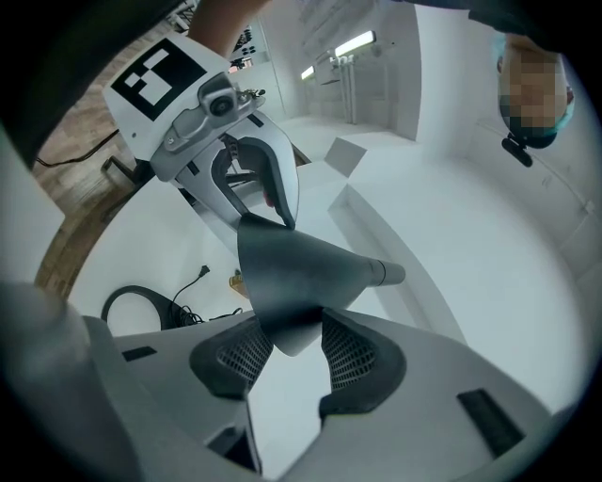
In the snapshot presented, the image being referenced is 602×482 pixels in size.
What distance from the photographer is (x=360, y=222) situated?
0.804 meters

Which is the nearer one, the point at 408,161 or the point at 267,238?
the point at 267,238

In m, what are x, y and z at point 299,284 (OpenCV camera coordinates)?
(0.000, 0.032, 0.096)

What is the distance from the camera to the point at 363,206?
2.408ft

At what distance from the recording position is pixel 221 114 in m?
0.082

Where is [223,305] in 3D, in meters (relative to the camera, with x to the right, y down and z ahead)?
(-0.281, 0.244, 0.460)

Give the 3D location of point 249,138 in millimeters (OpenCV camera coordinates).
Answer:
(-45, -90, 109)

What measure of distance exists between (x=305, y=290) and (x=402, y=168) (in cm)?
114.9

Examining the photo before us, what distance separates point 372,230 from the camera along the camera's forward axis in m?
0.725

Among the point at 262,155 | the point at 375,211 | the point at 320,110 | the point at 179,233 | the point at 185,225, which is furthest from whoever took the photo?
the point at 320,110

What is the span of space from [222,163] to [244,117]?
46 millimetres

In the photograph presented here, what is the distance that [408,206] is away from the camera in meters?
0.609

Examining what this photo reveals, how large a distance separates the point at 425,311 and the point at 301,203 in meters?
0.824

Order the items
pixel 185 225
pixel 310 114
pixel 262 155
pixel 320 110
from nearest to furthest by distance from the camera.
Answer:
pixel 262 155
pixel 185 225
pixel 320 110
pixel 310 114

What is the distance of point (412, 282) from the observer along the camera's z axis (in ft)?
1.611

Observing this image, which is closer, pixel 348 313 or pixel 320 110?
pixel 348 313

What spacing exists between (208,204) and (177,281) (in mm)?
341

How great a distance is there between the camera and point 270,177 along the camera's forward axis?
0.136m

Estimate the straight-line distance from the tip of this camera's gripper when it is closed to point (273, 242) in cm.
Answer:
5.2

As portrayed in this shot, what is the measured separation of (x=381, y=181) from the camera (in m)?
0.778

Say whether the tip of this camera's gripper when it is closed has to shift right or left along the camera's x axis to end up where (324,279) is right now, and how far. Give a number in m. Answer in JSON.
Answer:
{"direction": "right", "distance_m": 0.026}

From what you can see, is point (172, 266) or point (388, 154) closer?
point (172, 266)

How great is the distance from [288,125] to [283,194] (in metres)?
4.407

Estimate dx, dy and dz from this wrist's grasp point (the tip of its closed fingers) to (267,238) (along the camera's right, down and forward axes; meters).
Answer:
(-0.018, -0.053, 0.002)

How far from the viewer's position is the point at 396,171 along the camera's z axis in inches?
32.47

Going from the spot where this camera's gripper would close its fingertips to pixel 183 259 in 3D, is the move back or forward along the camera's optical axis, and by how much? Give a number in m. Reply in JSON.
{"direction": "forward", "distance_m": 0.242}

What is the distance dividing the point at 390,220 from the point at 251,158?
636mm
